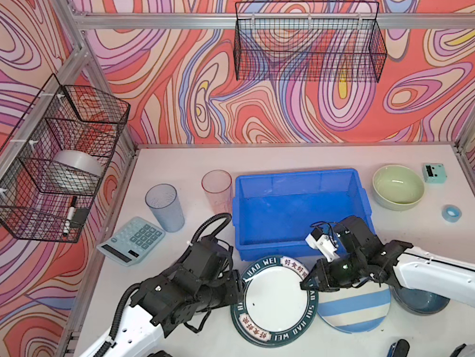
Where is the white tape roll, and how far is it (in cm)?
(70, 170), 70.8 cm
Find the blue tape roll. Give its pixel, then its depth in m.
(448, 218), 1.043 m
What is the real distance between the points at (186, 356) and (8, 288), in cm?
40.4
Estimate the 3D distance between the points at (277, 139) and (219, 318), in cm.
65.7
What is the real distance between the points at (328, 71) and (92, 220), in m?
0.842
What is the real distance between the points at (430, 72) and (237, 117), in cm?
64.1
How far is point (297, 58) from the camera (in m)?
1.048
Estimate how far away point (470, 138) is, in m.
1.249
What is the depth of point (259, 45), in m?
1.014
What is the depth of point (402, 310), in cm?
84.4
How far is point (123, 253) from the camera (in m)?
0.928
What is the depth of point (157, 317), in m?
0.504
